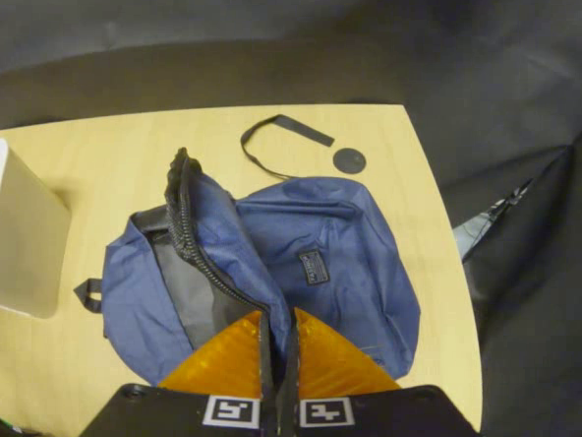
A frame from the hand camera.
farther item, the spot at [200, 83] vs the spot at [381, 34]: the spot at [200, 83]
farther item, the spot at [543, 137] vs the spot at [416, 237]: the spot at [543, 137]
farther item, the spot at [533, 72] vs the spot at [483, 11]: the spot at [533, 72]
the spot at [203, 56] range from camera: 424mm
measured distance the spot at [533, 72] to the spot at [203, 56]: 589mm
